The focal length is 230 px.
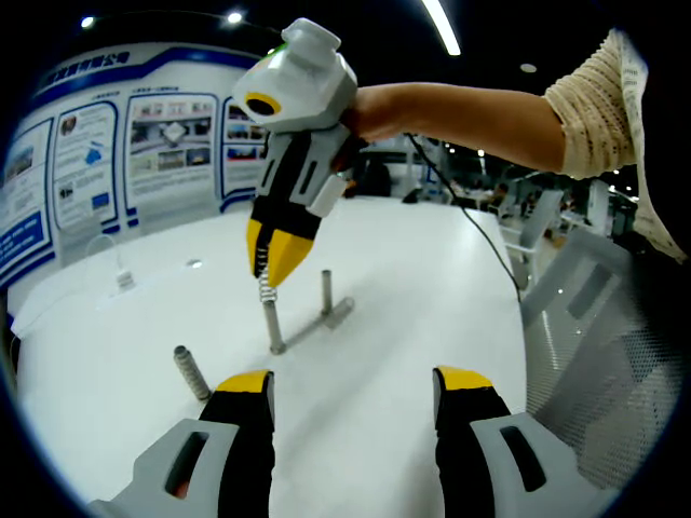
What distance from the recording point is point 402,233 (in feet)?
2.206

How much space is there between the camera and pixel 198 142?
5.105 ft

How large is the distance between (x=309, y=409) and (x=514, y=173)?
601.4 centimetres

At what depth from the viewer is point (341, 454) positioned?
116 mm

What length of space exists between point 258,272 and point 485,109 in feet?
0.841

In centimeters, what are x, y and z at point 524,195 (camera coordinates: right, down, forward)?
(419.7, -164.6, 412.1)

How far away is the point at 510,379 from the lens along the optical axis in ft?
0.535

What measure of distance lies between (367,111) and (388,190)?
228.3 centimetres

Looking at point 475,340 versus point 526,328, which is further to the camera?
point 526,328

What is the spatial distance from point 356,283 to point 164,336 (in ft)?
0.950

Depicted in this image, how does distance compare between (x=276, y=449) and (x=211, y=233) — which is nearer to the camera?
(x=276, y=449)

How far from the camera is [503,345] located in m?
0.209

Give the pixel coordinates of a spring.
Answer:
[265,287]

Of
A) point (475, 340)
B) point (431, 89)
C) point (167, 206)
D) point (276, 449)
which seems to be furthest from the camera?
point (167, 206)

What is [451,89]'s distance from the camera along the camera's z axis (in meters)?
0.152

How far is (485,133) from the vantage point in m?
0.167

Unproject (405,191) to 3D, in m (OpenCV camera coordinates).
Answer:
(0.604, -0.777, 2.301)

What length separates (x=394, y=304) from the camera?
0.300m
